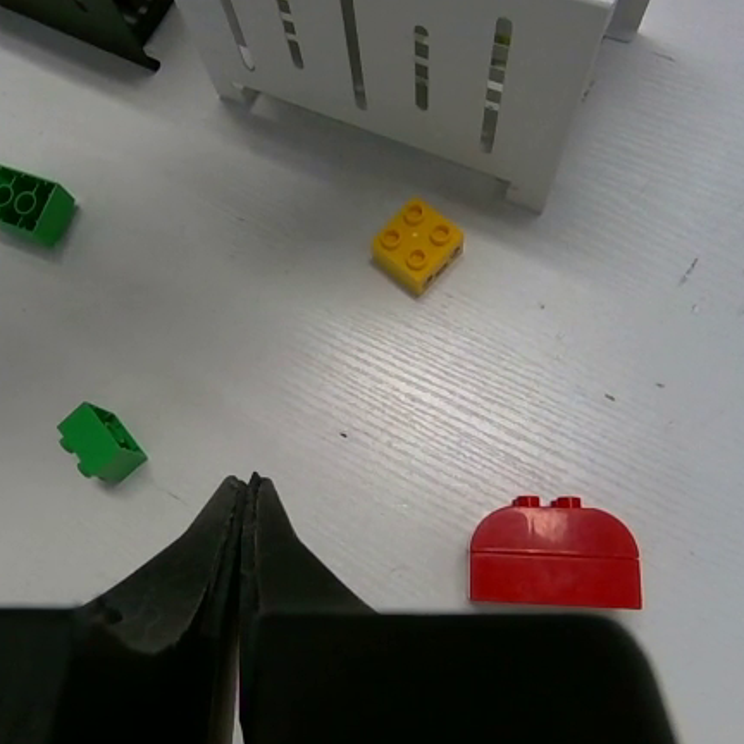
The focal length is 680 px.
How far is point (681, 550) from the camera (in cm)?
28.4
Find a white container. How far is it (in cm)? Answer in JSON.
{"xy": [474, 80], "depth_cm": 26.0}
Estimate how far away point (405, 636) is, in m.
0.033
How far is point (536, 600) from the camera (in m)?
0.264
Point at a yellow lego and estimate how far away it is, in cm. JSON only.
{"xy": [421, 240], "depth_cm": 31.6}
